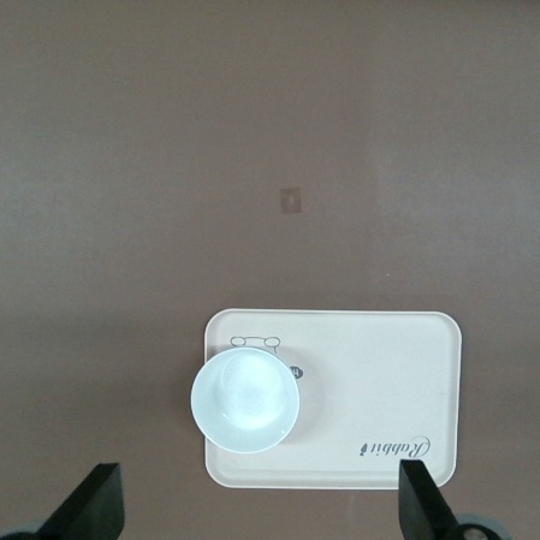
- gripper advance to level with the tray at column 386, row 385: 394 millimetres
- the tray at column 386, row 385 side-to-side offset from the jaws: 124 millimetres to the right
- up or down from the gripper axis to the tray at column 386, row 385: down
